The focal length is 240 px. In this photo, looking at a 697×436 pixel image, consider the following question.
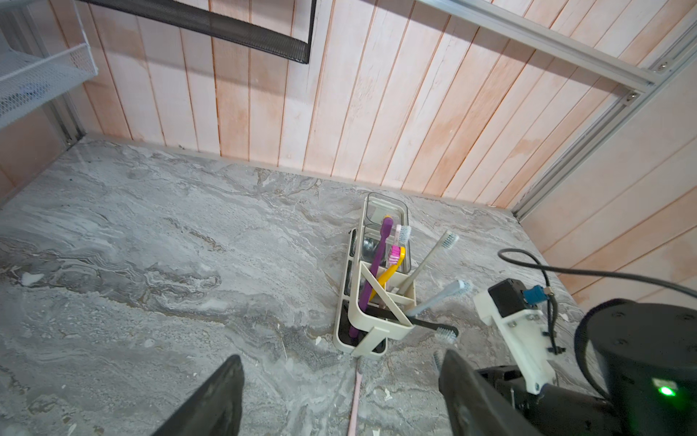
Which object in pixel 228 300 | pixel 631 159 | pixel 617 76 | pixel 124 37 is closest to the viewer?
pixel 228 300

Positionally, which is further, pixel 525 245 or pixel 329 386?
pixel 525 245

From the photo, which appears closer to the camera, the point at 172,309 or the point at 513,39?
the point at 172,309

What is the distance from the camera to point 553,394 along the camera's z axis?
0.205m

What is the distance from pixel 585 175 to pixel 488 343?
52.9 centimetres

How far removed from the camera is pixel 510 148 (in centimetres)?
63.8

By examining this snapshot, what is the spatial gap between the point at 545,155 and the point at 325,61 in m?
0.627

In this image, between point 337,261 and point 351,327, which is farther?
point 337,261

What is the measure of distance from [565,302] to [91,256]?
2.955 feet

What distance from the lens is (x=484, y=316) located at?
0.814ft

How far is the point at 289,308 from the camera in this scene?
37.9 centimetres

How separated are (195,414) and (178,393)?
0.969 feet

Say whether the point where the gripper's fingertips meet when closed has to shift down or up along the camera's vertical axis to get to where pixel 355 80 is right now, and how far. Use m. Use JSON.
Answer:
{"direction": "up", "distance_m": 0.328}

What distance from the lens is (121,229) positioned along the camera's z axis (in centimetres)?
39.1

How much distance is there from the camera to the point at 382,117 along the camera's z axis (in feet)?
1.844

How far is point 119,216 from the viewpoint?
40.5 cm

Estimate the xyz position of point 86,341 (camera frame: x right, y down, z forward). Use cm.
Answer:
(-30.4, 13.2, 29.0)

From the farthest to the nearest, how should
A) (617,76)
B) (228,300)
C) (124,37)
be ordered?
(617,76) → (124,37) → (228,300)

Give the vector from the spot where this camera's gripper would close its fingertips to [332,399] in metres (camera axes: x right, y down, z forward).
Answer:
(-0.012, 0.164, 0.222)

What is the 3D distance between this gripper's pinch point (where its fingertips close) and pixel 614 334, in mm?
181

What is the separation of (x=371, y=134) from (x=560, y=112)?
0.457m

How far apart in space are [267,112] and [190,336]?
0.429m

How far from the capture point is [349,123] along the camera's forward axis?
22.33 inches

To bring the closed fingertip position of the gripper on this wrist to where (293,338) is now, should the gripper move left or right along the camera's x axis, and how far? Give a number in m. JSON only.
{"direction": "left", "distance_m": 0.070}

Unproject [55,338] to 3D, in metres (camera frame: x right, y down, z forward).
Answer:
(-0.336, 0.126, 0.285)

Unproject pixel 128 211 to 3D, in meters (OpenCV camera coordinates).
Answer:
(-0.363, -0.019, 0.415)

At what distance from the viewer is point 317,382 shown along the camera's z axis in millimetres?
324
